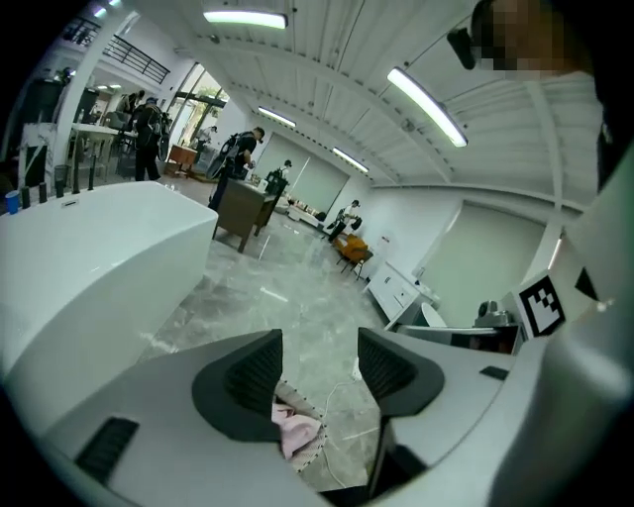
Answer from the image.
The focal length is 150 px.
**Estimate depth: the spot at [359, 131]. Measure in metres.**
The depth of the spot at [359, 131] is 2.78m.

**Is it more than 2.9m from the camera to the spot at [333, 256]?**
Yes.

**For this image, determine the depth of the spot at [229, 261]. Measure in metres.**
Looking through the camera, the spot at [229, 261] is about 1.46m away.

